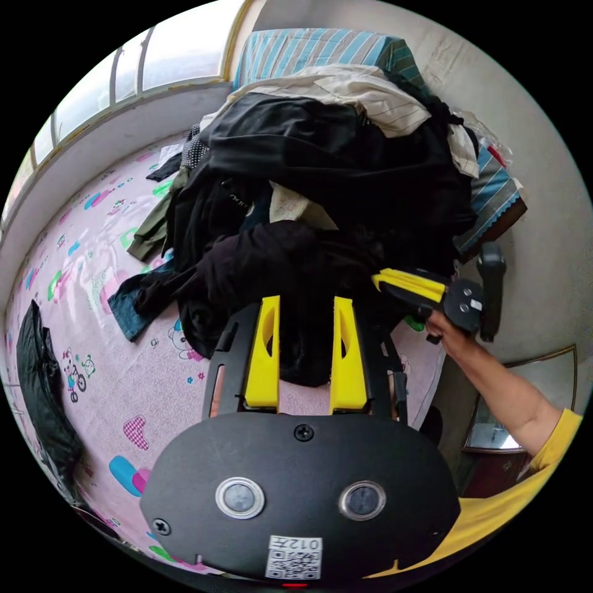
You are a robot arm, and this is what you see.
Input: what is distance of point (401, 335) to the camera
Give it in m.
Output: 0.229 m
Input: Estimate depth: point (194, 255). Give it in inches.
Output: 7.6 in
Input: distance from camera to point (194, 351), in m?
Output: 0.161 m
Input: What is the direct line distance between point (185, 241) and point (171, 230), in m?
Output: 0.040 m
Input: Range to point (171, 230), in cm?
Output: 19.6 cm
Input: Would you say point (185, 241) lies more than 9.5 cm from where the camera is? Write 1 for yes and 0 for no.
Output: 1
